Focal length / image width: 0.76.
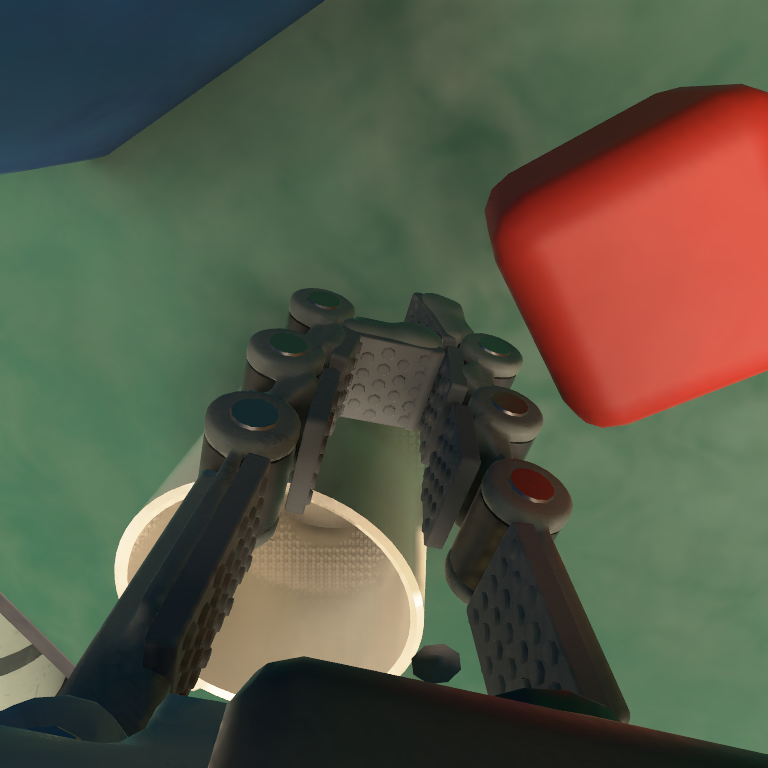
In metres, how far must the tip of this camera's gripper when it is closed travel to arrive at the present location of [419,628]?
0.086

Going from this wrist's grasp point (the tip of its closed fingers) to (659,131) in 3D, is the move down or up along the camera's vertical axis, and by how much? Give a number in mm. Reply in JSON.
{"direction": "up", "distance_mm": 27}

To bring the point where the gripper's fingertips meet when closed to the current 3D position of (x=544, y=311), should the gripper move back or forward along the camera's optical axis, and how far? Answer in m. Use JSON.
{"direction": "back", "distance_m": 0.058}

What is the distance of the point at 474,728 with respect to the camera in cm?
2.3

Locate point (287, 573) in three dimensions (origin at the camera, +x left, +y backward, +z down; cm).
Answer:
(4.1, -25.1, 8.0)

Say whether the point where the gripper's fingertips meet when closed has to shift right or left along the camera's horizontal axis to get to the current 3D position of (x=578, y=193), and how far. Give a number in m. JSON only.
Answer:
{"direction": "right", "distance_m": 0.024}

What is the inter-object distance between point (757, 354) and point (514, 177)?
4.9 centimetres

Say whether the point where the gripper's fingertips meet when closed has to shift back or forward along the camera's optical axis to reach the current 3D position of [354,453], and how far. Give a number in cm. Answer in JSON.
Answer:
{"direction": "forward", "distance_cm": 3.4}

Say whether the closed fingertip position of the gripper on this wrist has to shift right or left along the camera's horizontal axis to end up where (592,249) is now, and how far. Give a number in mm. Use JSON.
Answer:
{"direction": "right", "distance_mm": 26}

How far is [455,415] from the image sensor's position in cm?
11.1

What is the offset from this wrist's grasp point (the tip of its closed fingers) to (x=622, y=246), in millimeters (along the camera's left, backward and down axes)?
(-30, 64, -12)

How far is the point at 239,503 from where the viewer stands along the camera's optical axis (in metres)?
0.078

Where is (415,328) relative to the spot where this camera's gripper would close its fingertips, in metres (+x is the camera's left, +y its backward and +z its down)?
(-0.003, 0.016, -0.004)

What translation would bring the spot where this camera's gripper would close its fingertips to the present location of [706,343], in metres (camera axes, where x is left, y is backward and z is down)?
(-0.045, 0.060, 0.002)

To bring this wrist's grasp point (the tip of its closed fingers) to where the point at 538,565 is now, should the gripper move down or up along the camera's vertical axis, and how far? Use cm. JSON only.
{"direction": "down", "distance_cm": 3.4}

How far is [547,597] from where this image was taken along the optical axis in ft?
0.258

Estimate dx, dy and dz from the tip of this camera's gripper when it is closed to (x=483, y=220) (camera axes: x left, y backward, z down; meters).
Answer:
(-0.032, -0.067, -0.052)

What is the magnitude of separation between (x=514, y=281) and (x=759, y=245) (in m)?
0.034

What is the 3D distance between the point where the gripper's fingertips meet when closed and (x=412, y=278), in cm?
8.6

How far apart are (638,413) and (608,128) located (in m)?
0.048
